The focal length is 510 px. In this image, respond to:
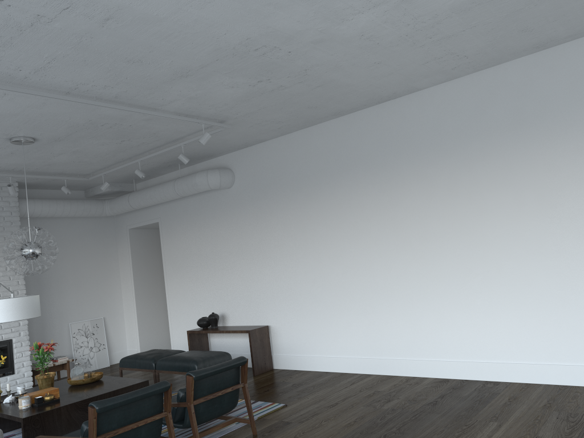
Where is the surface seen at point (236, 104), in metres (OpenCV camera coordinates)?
(-0.60, -1.23, 5.44)

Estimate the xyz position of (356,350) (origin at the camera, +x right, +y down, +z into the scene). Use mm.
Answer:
(809, 1642, 6318)

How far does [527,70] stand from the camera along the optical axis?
16.5 ft

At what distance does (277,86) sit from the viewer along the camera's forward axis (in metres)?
5.04

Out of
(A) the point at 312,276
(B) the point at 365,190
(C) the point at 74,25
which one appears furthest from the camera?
(A) the point at 312,276

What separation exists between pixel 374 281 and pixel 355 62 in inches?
106

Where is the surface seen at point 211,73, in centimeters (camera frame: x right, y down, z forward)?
(-72, -129, 448)

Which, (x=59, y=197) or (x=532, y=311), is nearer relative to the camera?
(x=532, y=311)

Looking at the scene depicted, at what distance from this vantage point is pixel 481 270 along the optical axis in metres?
5.33

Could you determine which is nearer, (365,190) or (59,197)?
(365,190)

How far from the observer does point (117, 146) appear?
6533mm

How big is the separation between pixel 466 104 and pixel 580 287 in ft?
7.05

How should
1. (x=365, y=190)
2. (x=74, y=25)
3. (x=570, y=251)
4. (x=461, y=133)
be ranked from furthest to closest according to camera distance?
(x=365, y=190) > (x=461, y=133) > (x=570, y=251) > (x=74, y=25)

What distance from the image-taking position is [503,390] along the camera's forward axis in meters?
4.89

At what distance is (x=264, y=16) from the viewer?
3575 millimetres

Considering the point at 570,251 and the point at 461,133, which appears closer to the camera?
the point at 570,251

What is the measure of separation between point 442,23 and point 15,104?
3.83m

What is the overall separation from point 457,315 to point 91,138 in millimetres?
4675

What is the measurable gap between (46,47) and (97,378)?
3.69m

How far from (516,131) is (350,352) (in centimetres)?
325

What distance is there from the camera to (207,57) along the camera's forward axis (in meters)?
4.14

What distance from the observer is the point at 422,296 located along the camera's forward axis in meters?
5.75

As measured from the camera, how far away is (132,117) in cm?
543
